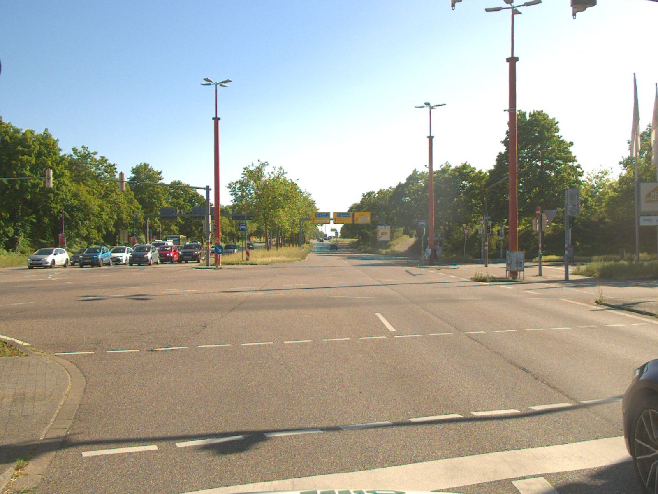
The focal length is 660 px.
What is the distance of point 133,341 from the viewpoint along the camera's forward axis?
1092 cm

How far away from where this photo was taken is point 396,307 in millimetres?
16808

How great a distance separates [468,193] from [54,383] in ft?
224

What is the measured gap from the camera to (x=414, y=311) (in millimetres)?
15702

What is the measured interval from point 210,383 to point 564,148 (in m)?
64.6

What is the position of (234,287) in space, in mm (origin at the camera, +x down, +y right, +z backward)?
(1389, -3445, -24186)

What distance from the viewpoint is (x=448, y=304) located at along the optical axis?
17793 mm

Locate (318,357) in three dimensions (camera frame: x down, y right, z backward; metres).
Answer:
(1.50, -0.15, -9.47)

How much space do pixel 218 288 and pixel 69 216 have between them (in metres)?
56.0

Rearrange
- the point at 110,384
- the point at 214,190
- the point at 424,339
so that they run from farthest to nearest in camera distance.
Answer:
the point at 214,190, the point at 424,339, the point at 110,384

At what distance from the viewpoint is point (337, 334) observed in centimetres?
1182

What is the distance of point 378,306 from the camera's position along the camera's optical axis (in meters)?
16.9

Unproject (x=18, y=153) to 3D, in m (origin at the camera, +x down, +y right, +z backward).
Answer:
(-8.58, -29.91, -63.37)

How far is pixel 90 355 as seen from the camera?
9509 mm

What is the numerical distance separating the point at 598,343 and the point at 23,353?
29.5 feet

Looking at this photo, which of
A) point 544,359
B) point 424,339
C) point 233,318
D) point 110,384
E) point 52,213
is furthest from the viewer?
point 52,213

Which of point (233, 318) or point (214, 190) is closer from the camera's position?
point (233, 318)

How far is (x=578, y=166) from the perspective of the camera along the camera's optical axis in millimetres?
66199

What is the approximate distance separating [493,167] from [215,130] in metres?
34.8

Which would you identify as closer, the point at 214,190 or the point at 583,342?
the point at 583,342

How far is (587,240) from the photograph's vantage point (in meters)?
67.8

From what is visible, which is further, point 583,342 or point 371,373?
point 583,342

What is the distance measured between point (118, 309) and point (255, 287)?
28.9ft
